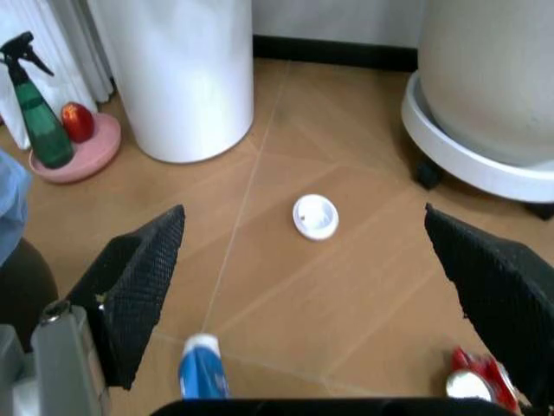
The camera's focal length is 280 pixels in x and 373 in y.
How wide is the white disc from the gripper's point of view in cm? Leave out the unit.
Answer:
9.4
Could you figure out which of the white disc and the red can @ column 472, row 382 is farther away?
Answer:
white disc
